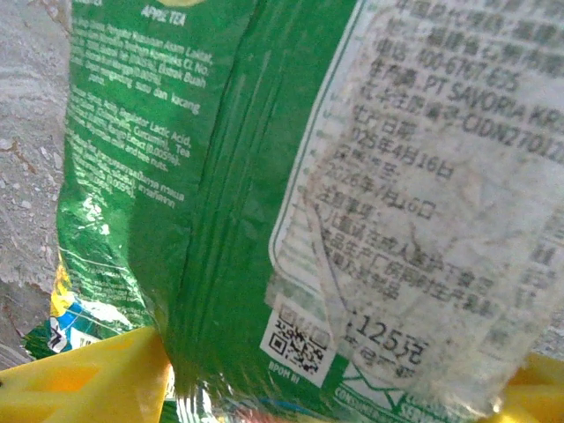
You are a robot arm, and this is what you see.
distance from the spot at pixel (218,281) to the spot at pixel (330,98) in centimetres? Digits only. 4.0
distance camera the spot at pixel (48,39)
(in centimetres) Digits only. 10.9
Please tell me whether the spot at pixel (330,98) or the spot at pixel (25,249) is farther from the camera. spot at pixel (25,249)
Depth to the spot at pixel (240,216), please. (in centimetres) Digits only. 6.5
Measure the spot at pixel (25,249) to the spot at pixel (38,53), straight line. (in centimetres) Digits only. 7.1
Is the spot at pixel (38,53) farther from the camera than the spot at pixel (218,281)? Yes
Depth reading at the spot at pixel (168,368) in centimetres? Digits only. 8.7
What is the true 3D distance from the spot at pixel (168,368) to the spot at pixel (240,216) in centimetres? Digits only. 5.0
